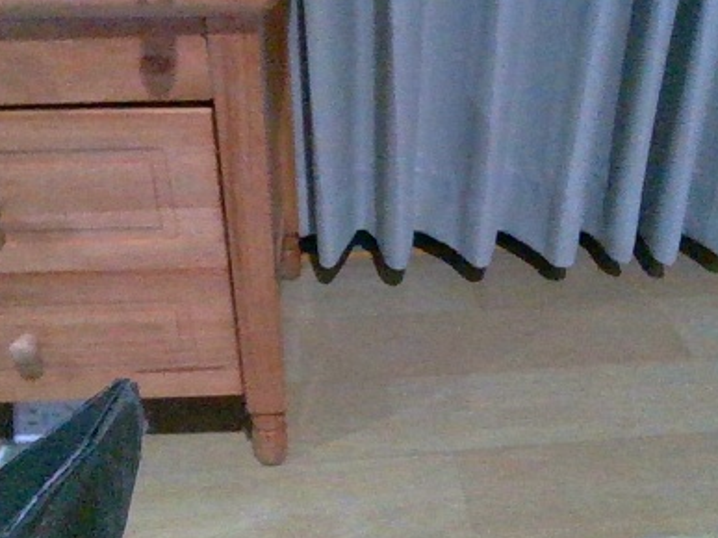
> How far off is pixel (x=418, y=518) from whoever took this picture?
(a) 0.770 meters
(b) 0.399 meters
(a) 0.770 meters
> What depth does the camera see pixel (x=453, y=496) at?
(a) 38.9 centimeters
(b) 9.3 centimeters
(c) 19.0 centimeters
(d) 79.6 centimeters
(d) 79.6 centimeters
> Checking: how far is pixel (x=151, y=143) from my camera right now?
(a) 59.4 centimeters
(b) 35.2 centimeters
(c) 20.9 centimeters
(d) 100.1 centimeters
(a) 59.4 centimeters
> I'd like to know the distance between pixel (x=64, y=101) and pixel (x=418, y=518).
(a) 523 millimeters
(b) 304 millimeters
(a) 523 millimeters
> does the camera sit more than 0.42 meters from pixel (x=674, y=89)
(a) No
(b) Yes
(b) Yes
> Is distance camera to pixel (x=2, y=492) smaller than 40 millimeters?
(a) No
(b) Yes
(a) No
